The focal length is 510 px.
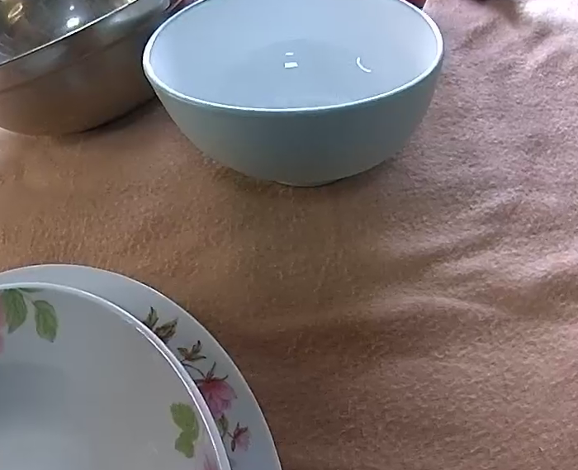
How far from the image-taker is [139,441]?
5.31 inches

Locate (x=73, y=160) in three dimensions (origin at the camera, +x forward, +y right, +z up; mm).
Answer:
(243, -106, 42)

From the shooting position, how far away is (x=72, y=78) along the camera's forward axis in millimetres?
200

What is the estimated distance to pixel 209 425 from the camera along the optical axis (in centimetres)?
12.0

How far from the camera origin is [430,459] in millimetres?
143

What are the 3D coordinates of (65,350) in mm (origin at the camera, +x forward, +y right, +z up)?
(151, -72, -36)

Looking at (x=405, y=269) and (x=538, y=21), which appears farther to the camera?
(x=538, y=21)

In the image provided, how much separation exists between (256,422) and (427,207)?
0.367ft

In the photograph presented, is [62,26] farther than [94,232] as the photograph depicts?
Yes

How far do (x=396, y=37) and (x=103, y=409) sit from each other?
0.178 metres

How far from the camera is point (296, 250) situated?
19.3 cm

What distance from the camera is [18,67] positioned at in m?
0.186

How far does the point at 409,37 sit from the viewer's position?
0.191 m

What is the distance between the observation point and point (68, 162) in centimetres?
24.2

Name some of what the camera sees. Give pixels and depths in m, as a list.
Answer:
- flatter floral plate [248, 448]: 0.129 m
- peach towel [512, 334]: 0.166 m
- pale blue bowl [297, 76]: 0.211 m
- large steel bowl [65, 36]: 0.183 m

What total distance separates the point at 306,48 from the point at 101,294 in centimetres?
13.5

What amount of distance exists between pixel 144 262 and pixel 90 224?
0.118 feet

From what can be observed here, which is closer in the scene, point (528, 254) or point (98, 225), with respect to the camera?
point (528, 254)
